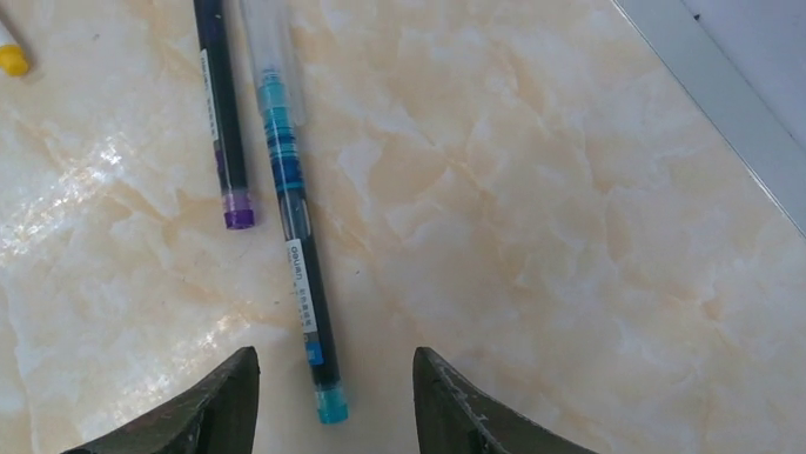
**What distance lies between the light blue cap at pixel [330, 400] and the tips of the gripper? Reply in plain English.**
The gap between the jaw tips and the light blue cap at pixel [330, 400] is about 2.1 centimeters.

